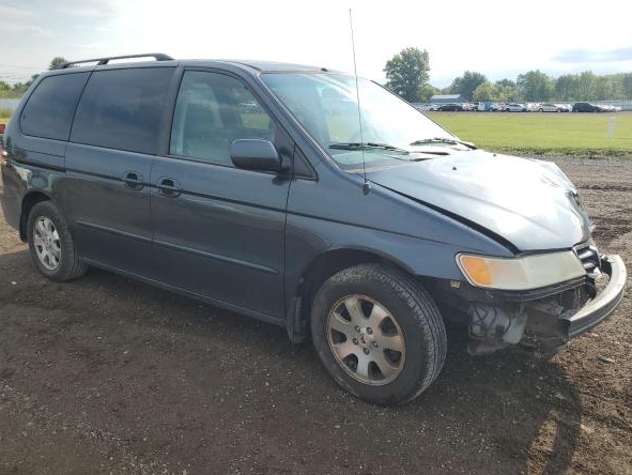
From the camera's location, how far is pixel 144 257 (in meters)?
4.13

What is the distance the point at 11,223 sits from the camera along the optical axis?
535 cm

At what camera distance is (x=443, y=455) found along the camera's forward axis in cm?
270

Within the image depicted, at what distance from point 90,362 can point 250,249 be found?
133cm

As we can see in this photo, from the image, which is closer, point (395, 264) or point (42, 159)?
point (395, 264)

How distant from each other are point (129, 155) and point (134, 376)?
1.65 m

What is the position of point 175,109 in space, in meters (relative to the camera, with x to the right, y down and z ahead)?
(-1.01, -0.92, 3.93)

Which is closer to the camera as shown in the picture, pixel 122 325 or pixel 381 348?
pixel 381 348

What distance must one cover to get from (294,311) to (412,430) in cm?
97

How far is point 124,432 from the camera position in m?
2.88

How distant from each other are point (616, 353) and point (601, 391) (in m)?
0.55

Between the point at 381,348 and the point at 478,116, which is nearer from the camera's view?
the point at 381,348

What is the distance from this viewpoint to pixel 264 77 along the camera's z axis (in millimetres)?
3623

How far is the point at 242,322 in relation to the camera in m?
4.23

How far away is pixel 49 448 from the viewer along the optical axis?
9.02ft

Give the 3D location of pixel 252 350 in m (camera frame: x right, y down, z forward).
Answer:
(-0.43, 0.78, 3.77)

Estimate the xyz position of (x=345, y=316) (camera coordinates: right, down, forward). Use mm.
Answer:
(173, 454, 3170)

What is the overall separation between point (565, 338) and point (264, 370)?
178cm

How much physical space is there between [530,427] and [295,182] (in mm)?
1858

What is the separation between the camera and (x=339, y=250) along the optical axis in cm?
314

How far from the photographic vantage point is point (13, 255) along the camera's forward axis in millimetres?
5994

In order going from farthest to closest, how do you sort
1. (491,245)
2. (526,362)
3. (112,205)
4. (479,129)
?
(479,129) > (112,205) > (526,362) > (491,245)

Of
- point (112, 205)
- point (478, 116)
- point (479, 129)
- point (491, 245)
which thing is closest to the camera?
point (491, 245)
